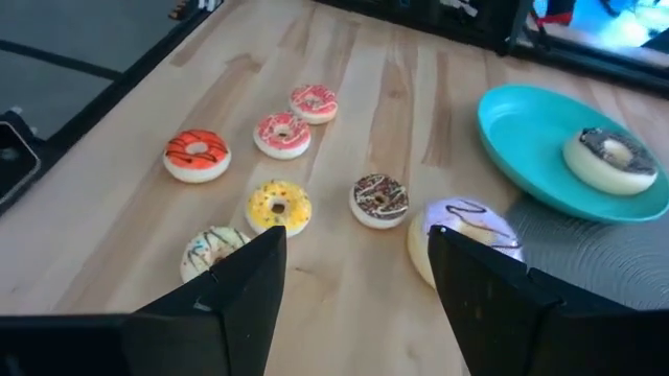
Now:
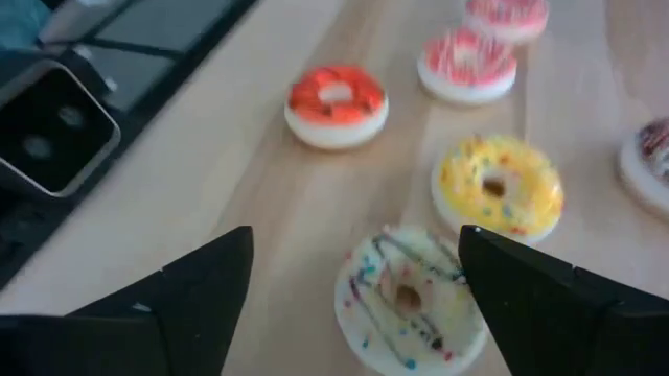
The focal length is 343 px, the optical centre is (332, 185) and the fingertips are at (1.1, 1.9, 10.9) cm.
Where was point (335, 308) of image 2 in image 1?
[180, 267]
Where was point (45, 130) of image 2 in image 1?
out of view
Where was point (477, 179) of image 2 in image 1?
[267, 203]
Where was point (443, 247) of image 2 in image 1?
[240, 235]
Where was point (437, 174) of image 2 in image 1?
[247, 200]
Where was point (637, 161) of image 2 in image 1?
[353, 196]
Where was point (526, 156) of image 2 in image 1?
[294, 192]
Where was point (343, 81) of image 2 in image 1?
[202, 142]
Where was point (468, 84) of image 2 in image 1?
[278, 148]
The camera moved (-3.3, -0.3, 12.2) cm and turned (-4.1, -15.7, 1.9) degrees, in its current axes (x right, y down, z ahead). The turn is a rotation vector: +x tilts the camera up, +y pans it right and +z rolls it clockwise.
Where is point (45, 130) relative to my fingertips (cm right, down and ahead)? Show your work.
In image 1: out of view, so can't triangulate
Depth by eye ~ 13.3 cm
Right of the camera ~ -11.3 cm
Down from the camera ~ -2.2 cm
Offset = (right, down, depth) - fingertips = (-11.3, -2.2, 13.3) - (1.1, 1.9, 10.9) = (-12.4, -4.1, 2.4) cm
Would closing now pinch that exact spot? no
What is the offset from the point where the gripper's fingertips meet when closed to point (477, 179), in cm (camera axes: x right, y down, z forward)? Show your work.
In image 1: (267, 203)
Lens distortion: small
With the camera's turn undone = (267, 203) rotated by (4.1, 15.7, -1.9) degrees = (362, 179)
Disparity in x = 362 - 477 = -115 px
Pixels from centre = 362 - 332 = 30 px
Depth = (focal length * move right - pixels from centre * move ahead) / disparity = (343 * (-3.3) - 30 * 12.2) / (-115) = (-1131.9 - 366) / (-115) = -1497.9 / (-115) = 13.0 cm
Right of the camera = (x - centre x) * depth / focal length = (477 - 332) * 13.0 / 343 = 5.5 cm
Down from the camera = (y - centre y) * depth / focal length = (179 - 185) * 13.0 / 343 = -0.2 cm
Offset = (right, down, depth) - fingertips = (5.5, -0.2, 13.0) - (1.1, 1.9, 10.9) = (4.4, -2.1, 2.1) cm
Would closing now pinch that exact spot? no
